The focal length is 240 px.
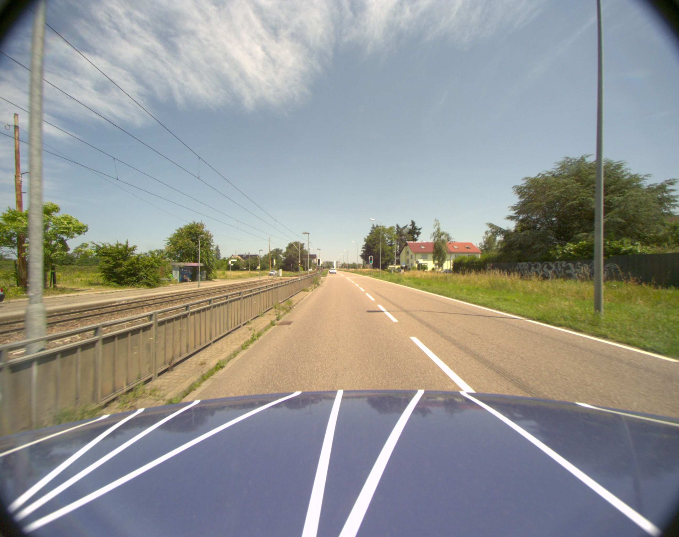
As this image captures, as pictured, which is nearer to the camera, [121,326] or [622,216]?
[121,326]

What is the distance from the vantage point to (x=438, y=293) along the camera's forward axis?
13502 millimetres

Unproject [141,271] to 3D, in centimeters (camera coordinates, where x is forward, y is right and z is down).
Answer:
(2205, -1848, 6)

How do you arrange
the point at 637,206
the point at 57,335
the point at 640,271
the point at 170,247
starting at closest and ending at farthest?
the point at 57,335 < the point at 640,271 < the point at 637,206 < the point at 170,247

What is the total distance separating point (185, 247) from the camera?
29.6 metres

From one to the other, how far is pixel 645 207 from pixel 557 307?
1999 centimetres

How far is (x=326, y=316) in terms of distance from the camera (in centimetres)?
843

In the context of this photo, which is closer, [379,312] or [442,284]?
[379,312]

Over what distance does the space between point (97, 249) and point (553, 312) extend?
3090cm

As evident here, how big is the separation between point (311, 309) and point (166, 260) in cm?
2612

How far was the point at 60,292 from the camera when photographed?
16343 mm

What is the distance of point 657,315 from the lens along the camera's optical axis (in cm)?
649

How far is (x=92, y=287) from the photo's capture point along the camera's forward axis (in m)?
20.7

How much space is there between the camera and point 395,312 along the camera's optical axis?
8.82m

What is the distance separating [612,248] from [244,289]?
28.1 m

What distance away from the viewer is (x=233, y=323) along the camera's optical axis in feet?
18.5

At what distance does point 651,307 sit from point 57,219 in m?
30.1

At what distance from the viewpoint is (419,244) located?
252ft

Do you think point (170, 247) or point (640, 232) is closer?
point (640, 232)

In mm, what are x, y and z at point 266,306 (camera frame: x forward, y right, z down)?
(8069, -2531, 1202)

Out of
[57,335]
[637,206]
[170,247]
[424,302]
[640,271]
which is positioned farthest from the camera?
[170,247]

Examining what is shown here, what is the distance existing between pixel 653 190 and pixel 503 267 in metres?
12.0

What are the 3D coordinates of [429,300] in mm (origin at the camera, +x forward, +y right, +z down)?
(11377, 4236, 1415)
